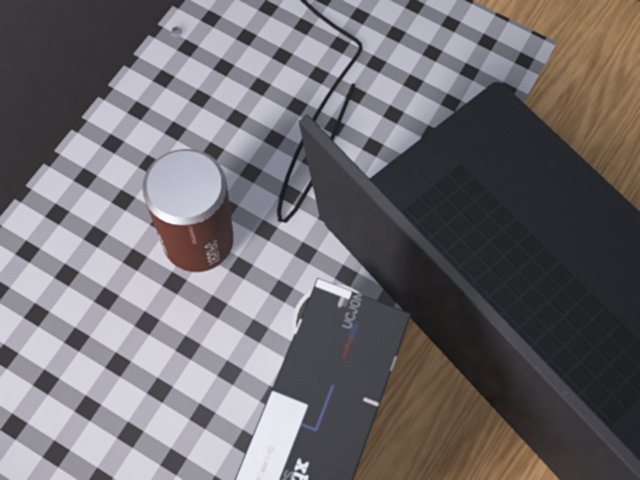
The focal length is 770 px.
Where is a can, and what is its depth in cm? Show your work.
Location: (190, 209)
Opposite edges: (153, 223), (228, 198)
Apparent span = √((228 - 153)² + (223 - 198)²) = 79 px
True span ≈ 6.3 cm
Depth = focal length · true span / apparent span = 770 · 6.3 / 79 = 61.4 cm
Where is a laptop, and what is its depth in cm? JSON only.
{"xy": [519, 259], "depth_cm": 71.7}
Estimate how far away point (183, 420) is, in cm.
66.0
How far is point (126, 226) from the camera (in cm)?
72.2
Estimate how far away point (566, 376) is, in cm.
68.0
